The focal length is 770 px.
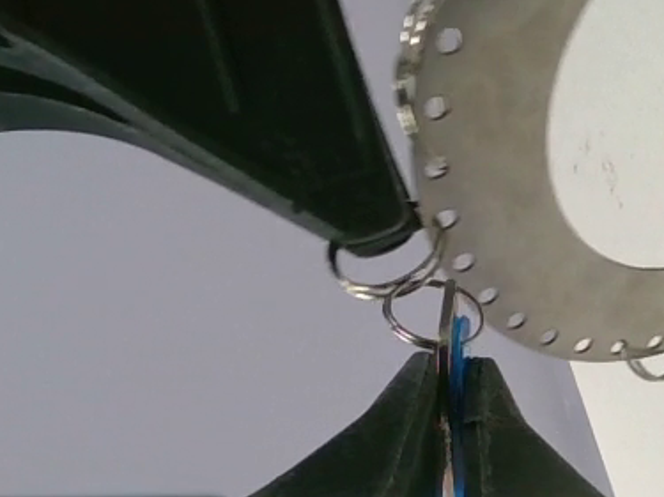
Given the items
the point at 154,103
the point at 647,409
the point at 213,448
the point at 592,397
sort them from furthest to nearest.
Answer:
the point at 213,448, the point at 592,397, the point at 647,409, the point at 154,103

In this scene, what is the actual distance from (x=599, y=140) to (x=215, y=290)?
37.3cm

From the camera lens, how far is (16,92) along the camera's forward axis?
17.7 cm

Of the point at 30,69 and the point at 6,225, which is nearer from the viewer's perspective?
the point at 30,69

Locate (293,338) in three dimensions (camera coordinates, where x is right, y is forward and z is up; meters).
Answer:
(-0.032, 0.709, -0.082)

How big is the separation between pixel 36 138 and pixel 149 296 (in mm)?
174

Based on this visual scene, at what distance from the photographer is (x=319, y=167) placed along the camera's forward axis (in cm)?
14.4

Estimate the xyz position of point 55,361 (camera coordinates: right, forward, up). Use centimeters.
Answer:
(-22.5, 69.2, -9.6)

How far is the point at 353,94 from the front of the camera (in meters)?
0.146

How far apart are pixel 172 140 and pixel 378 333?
0.576 m

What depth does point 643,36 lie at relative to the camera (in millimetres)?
412

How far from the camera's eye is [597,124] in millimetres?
496

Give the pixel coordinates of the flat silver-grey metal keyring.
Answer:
(489, 188)

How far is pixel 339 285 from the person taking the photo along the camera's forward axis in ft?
2.372

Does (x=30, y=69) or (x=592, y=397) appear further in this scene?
(x=592, y=397)

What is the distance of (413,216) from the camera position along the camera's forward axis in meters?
0.143

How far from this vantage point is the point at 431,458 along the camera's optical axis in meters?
0.104

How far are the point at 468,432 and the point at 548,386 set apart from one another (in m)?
0.644
